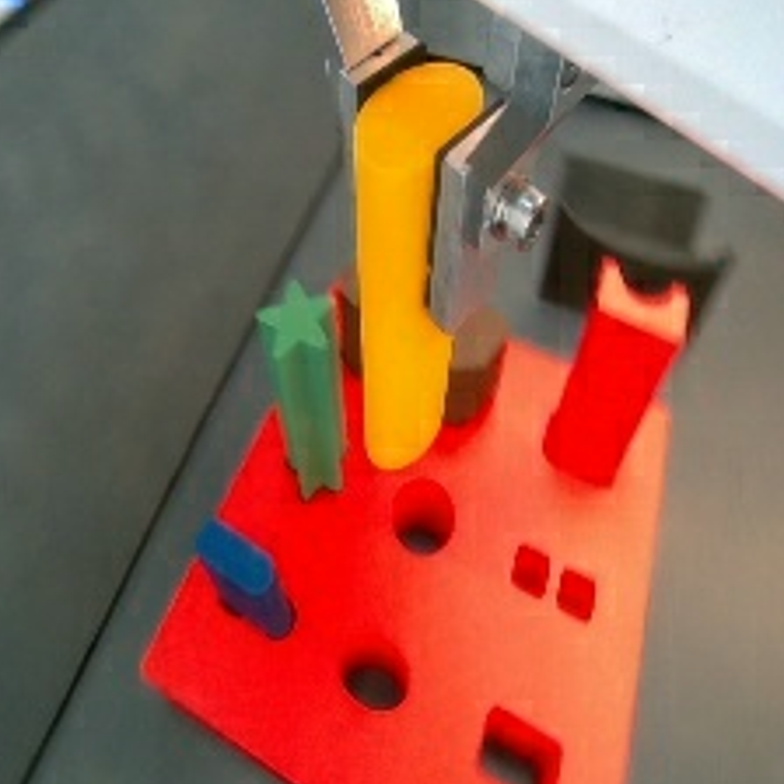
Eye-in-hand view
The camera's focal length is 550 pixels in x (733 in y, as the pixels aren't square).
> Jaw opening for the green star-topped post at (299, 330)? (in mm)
approximately 28 millimetres
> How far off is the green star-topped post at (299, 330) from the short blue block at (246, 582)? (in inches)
approximately 3.4 inches
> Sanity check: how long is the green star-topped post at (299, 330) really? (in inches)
approximately 4.0 inches
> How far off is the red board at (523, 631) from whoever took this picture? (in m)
approximately 0.281 metres
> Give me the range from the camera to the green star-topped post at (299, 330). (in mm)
approximately 243 millimetres
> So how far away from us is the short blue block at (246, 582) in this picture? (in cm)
approximately 24.3 centimetres
